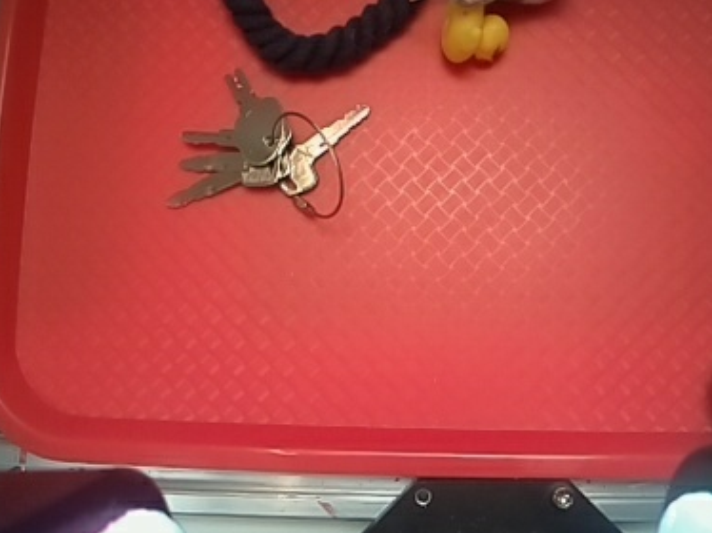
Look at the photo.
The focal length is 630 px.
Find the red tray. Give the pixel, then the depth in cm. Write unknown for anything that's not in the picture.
(585, 290), 29.6 cm

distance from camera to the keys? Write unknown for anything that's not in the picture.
The keys sits about 31.3 cm away.

